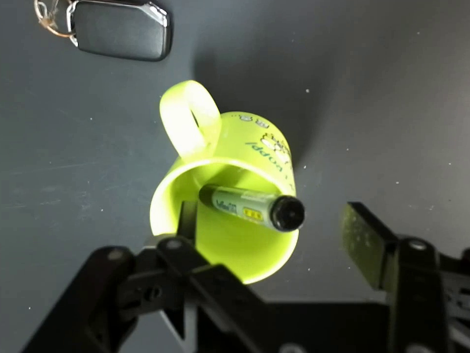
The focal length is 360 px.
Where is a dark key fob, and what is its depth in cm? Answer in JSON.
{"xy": [121, 30], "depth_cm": 24.9}
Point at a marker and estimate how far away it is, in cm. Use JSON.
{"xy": [275, 211], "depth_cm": 16.6}
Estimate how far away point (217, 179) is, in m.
0.28
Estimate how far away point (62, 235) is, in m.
0.36
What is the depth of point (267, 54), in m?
0.25
